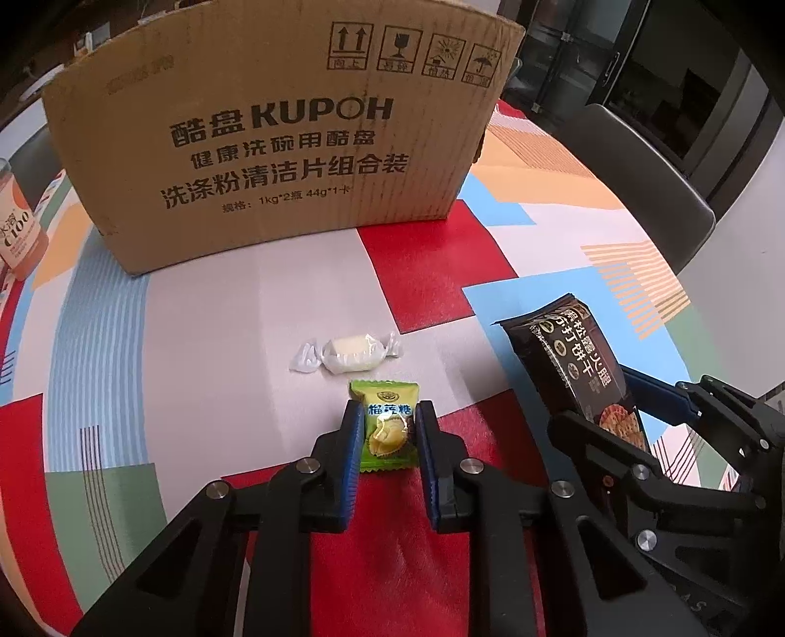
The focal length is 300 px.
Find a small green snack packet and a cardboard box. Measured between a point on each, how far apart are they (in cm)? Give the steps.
Small green snack packet: at (388, 401), depth ≈ 12.3 cm
Cardboard box: at (224, 125), depth ≈ 9.4 cm
Difference across the image ≈ 13.9 cm
Depth difference = 12.3 - 9.4 = 2.9 cm
Straight-line distance = sqrt(difference across the image^2 + depth difference^2) = sqrt(13.9^2 + 2.9^2) = 14.2 cm
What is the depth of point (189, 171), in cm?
10.6
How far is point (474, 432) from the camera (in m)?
0.14
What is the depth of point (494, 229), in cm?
21.6
